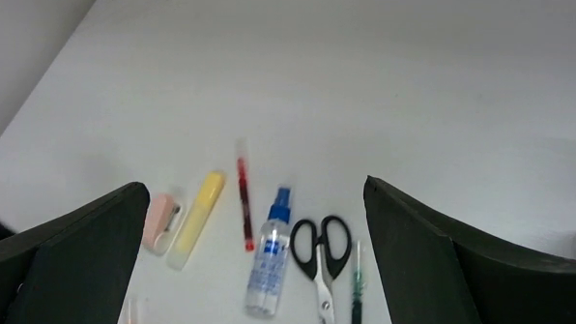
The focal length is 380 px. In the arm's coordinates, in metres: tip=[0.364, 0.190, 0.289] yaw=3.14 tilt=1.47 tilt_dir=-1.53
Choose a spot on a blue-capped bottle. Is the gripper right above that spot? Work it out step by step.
Blue-capped bottle: pixel (261, 298)
Where the gripper would land: (360, 303)
Error right in the picture ≈ -0.090 m
Error up in the picture ≈ 0.008 m
Picture right, in the arm's axes = (cos(yaw), sin(yaw)) = (cos(3.14), sin(3.14)) = (-1.000, 0.002)
Picture up, in the arm's axes = (-sin(yaw), cos(yaw)) = (-0.002, -1.000)
Move = error right · picture right + error up · picture up = -0.090 · (-1.000, 0.002) + 0.008 · (-0.002, -1.000) = (0.090, -0.008) m
Goal = tip + move = (0.364, 0.190) + (0.090, -0.008) = (0.454, 0.182) m
Distance to move = √(0.090² + (-0.008)²) = 0.090 m
Lined up (within 0.02 m)? 0.090 ≥ 0.02, so no
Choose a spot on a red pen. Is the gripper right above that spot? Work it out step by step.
Red pen: pixel (242, 167)
Where the gripper would land: (360, 303)
Error right in the picture ≈ -0.120 m
Error up in the picture ≈ 0.162 m
Picture right, in the arm's axes = (cos(yaw), sin(yaw)) = (cos(3.14), sin(3.14)) = (-1.000, 0.002)
Picture up, in the arm's axes = (-sin(yaw), cos(yaw)) = (-0.002, -1.000)
Move = error right · picture right + error up · picture up = -0.120 · (-1.000, 0.002) + 0.162 · (-0.002, -1.000) = (0.120, -0.162) m
Goal = tip + move = (0.364, 0.190) + (0.120, -0.162) = (0.484, 0.028) m
Distance to move = √(0.120² + (-0.162)²) = 0.202 m
Lined up (within 0.02 m)? 0.202 ≥ 0.02, so no
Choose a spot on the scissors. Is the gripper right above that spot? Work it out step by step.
Scissors: pixel (323, 267)
Where the gripper would land: (360, 303)
Error right in the picture ≈ -0.032 m
Error up in the picture ≈ 0.036 m
Picture right, in the arm's axes = (cos(yaw), sin(yaw)) = (cos(3.14), sin(3.14)) = (-1.000, 0.002)
Picture up, in the arm's axes = (-sin(yaw), cos(yaw)) = (-0.002, -1.000)
Move = error right · picture right + error up · picture up = -0.032 · (-1.000, 0.002) + 0.036 · (-0.002, -1.000) = (0.032, -0.036) m
Goal = tip + move = (0.364, 0.190) + (0.032, -0.036) = (0.396, 0.154) m
Distance to move = √(0.032² + (-0.036)²) = 0.048 m
Lined up (within 0.02 m)? 0.048 ≥ 0.02, so no
